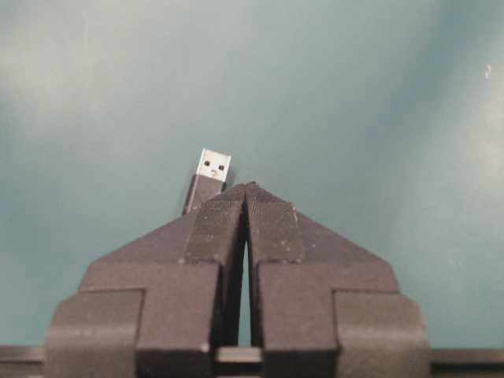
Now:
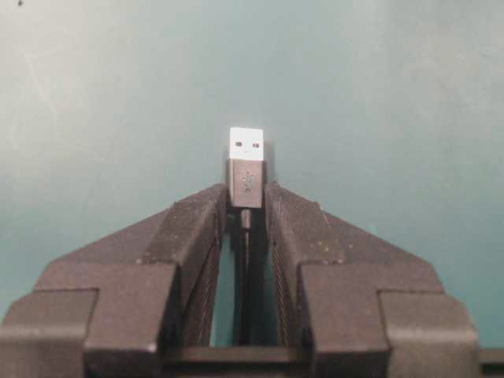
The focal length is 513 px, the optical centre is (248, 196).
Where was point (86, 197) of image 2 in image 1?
[41, 226]
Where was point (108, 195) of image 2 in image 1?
[59, 230]
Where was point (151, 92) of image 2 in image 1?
[121, 168]
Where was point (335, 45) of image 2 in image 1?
[262, 182]
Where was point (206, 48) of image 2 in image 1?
[172, 152]
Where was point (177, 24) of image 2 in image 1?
[157, 129]
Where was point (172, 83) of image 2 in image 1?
[139, 168]
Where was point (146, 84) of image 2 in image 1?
[119, 161]
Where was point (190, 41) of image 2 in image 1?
[163, 144]
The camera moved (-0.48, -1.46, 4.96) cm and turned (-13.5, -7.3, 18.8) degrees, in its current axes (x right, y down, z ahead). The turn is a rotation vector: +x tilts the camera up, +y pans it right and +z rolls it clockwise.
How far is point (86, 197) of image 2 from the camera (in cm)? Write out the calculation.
Same point in image 1: (41, 226)
Lens distortion: small
With the camera's turn undone = (41, 226) rotated by (13.5, 7.3, -18.8) degrees = (113, 160)
Disparity in y = 160 - 197 = -37 px
Pixels from centre = 160 - 196 = -36 px
Depth = (focal length * move down - pixels from centre * move ahead) / disparity = (513 * (-1.46) - (-36) * 4.96) / (-37) = (-748.98 - (-178.56)) / (-37) = -570.42 / (-37) = 15.4 cm
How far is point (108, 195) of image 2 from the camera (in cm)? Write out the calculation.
Same point in image 1: (59, 230)
Lens distortion: small
With the camera's turn undone = (59, 230) rotated by (13.5, 7.3, -18.8) degrees = (130, 158)
Disparity in y = 158 - 195 = -37 px
Pixels from centre = 158 - 196 = -38 px
Depth = (focal length * move down - pixels from centre * move ahead) / disparity = (513 * (-1.46) - (-38) * 4.96) / (-37) = (-748.98 - (-188.48)) / (-37) = -560.5 / (-37) = 15.1 cm
